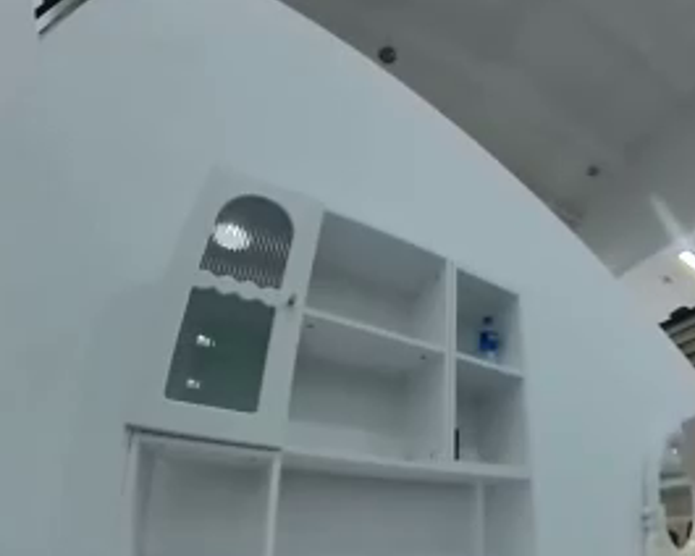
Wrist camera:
(1) From where this photo was taken, how far away is the shelf near <350, 423> in metres? Just the number.
Solution: 1.10
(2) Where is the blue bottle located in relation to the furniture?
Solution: The blue bottle is in the upper right open compartment of the unit.
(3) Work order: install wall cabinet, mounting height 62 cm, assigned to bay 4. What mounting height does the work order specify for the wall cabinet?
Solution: The work order specifies a mounting height of 62 cm.
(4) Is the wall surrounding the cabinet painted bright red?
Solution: No, it is not.
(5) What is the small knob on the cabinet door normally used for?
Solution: It is normally used for pulling the door open and pushing it closed.
